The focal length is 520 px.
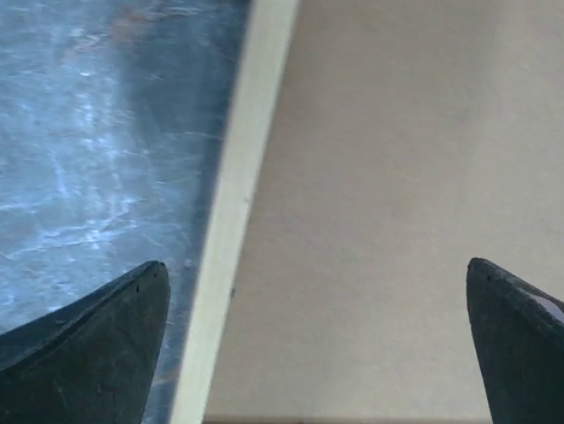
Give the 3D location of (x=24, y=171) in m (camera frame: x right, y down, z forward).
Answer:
(-0.101, -0.016, 0.213)

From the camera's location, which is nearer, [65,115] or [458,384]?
[65,115]

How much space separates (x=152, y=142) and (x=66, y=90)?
36 mm

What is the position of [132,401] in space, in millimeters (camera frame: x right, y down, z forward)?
(-34, 44, 123)

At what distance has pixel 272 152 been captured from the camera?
0.214 metres

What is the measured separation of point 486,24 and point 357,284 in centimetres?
13.0

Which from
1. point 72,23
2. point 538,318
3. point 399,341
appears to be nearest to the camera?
point 538,318

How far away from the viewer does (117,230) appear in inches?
9.04

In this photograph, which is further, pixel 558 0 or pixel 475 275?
pixel 558 0

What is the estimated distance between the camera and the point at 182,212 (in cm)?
23.1

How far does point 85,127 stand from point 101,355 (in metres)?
0.127

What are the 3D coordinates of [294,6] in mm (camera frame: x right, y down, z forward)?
(5, -75, 190)

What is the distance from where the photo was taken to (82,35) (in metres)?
0.195

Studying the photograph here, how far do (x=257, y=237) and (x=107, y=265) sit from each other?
0.068 m

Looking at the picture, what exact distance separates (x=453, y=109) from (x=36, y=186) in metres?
0.176

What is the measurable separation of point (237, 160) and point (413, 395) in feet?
0.579

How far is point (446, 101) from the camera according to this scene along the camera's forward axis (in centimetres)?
21.6

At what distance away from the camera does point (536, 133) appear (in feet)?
0.760

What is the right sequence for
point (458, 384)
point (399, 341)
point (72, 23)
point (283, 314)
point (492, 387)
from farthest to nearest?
point (458, 384)
point (399, 341)
point (283, 314)
point (72, 23)
point (492, 387)

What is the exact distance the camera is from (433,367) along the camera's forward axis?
287mm

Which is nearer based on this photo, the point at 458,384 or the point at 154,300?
the point at 154,300

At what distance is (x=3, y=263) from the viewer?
0.228 meters

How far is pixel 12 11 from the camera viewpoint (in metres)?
0.188
